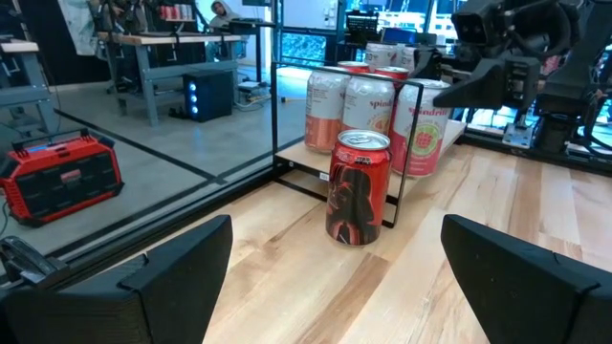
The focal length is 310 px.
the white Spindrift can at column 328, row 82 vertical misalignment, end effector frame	3 centimetres up
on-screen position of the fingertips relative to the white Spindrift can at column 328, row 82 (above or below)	below
